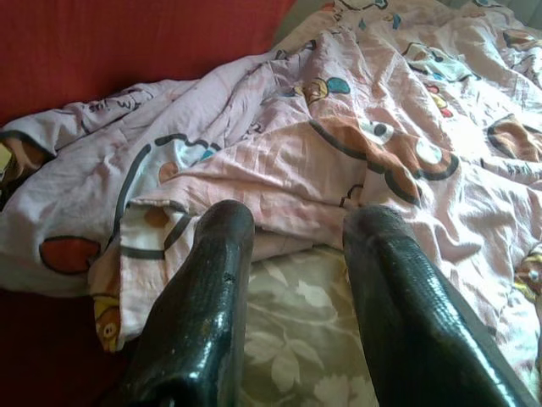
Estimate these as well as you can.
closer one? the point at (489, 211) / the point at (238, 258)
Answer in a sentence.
The point at (238, 258) is the nearer one.
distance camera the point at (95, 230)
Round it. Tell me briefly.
About 38 cm from the camera.
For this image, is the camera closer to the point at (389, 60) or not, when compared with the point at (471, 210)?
No
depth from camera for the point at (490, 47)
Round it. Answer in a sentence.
I'd estimate 90 cm.
